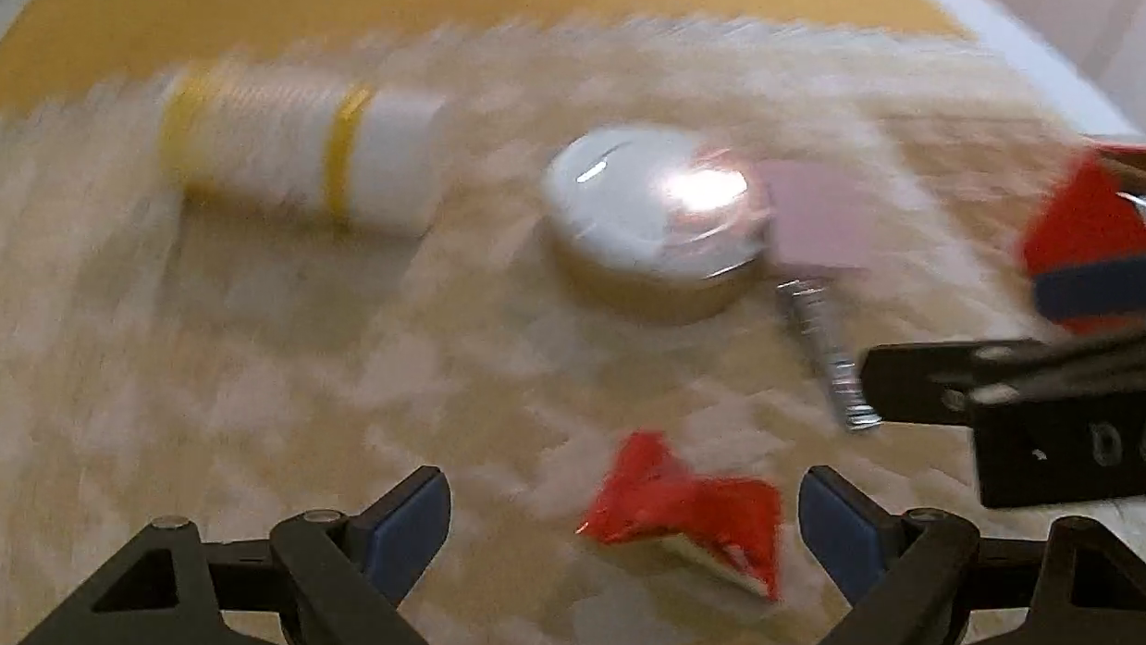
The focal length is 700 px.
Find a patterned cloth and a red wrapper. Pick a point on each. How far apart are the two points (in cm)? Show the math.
Patterned cloth: pixel (116, 353), depth ≈ 17.4 cm
Red wrapper: pixel (650, 495), depth ≈ 16.2 cm
Offset in the image plane ≈ 16.8 cm
Depth offset = 17.4 - 16.2 = 1.2 cm
Straight-line distance = √(offset in the image plane² + depth offset²) = √(16.8² + 1.2²) = 16.8 cm
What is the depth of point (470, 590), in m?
0.157
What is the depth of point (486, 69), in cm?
29.8
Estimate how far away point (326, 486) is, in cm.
16.6
